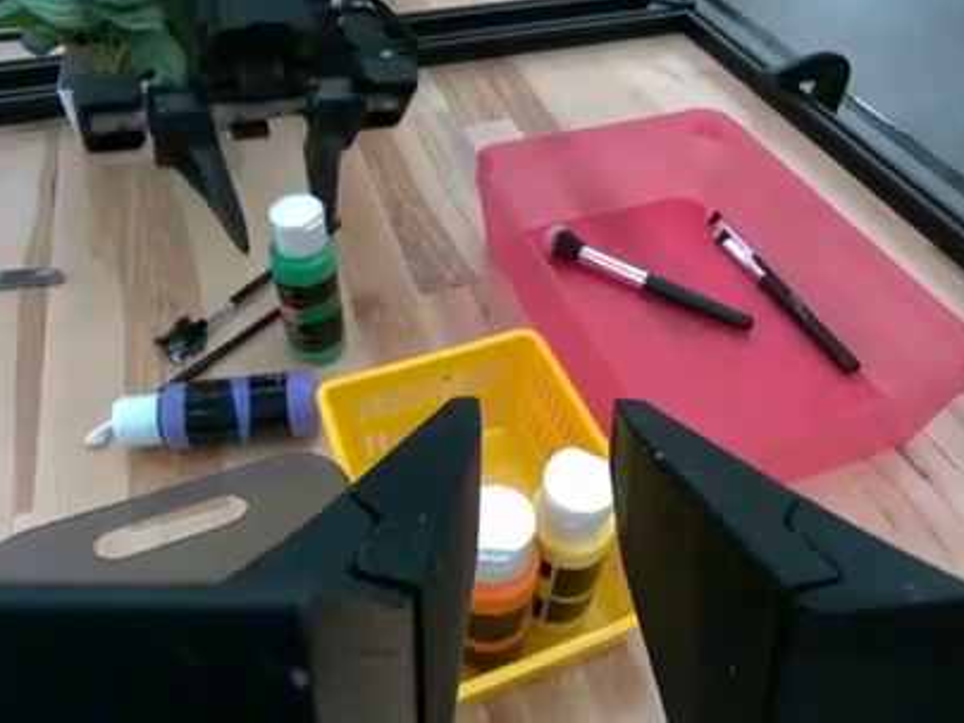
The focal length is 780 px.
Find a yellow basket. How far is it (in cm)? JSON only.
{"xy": [504, 368], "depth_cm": 39.3}
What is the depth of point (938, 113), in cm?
251.4
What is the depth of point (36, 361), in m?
0.44
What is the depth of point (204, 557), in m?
0.32
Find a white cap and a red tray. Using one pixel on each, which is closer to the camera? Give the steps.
White cap: pixel (297, 213), depth ≈ 39.0 cm
Red tray: pixel (631, 177), depth ≈ 55.2 cm
Comparison: 39.0 < 55.2
Closer to the camera: white cap
